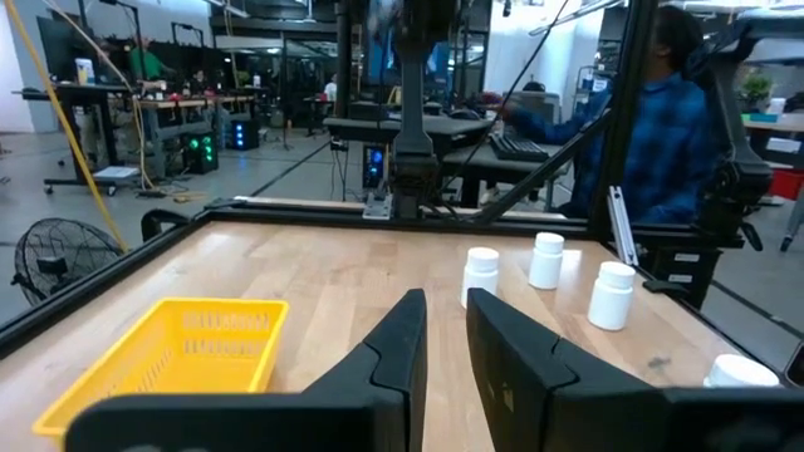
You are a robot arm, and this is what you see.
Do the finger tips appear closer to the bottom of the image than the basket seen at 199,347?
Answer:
No.
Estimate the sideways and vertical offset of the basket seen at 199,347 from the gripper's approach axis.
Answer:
The sideways and vertical offset from the gripper's axis to the basket seen at 199,347 is 19.7 cm to the left and 16.8 cm down.
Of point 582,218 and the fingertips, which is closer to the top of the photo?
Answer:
Point 582,218 is nearer the top of the photo than the fingertips.
